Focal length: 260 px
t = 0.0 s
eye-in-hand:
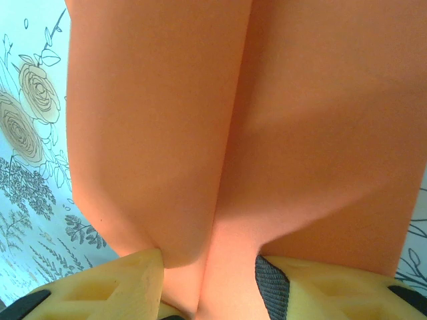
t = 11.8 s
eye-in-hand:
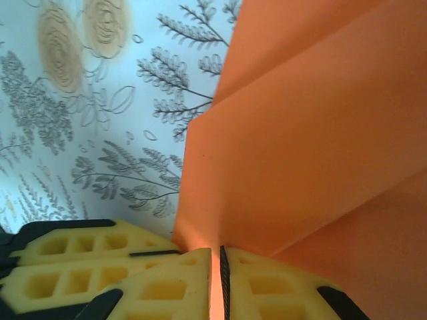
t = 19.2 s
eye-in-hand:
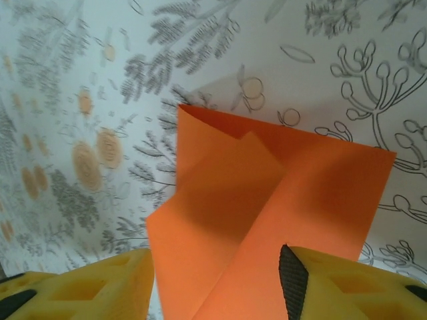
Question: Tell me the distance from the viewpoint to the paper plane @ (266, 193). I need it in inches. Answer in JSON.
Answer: {"result_in": 4.1}

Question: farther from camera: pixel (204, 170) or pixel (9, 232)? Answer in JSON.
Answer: {"result": "pixel (9, 232)"}

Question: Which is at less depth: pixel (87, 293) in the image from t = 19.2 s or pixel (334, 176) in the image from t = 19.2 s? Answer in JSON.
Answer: {"result": "pixel (87, 293) in the image from t = 19.2 s"}

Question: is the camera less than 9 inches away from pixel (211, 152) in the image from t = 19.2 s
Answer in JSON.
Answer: {"result": true}

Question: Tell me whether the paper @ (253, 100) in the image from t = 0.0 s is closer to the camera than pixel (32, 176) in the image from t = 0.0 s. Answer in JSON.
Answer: {"result": true}

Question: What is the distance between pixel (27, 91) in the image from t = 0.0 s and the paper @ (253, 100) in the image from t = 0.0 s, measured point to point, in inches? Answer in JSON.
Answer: {"result_in": 4.3}

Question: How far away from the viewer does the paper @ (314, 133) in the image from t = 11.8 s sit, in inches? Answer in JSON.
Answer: {"result_in": 2.4}

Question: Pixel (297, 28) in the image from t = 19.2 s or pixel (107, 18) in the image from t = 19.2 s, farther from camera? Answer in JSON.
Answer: {"result": "pixel (107, 18) in the image from t = 19.2 s"}

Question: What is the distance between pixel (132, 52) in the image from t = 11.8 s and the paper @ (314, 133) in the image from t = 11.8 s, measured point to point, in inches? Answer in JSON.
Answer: {"result_in": 3.0}

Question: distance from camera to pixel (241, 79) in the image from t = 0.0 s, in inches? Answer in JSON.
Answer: {"result_in": 2.5}

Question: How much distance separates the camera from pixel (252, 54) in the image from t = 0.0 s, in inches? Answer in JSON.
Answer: {"result_in": 2.4}

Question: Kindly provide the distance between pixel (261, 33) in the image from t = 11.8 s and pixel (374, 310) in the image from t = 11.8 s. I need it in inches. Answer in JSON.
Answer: {"result_in": 3.1}

